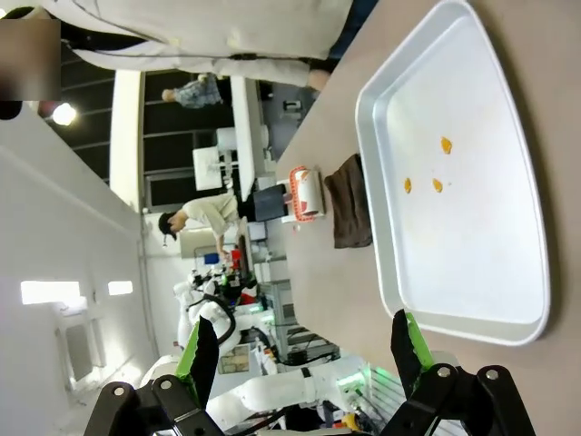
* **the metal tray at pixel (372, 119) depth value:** 1.7 ft
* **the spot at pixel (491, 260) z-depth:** 1.0 ft
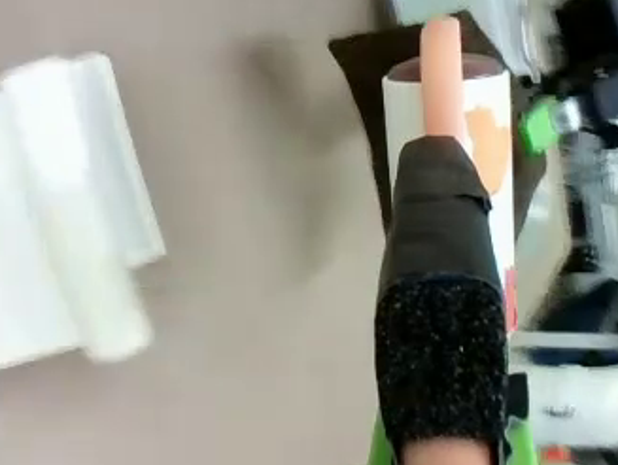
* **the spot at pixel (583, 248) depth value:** 6.5 ft
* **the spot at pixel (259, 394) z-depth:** 1.4 ft
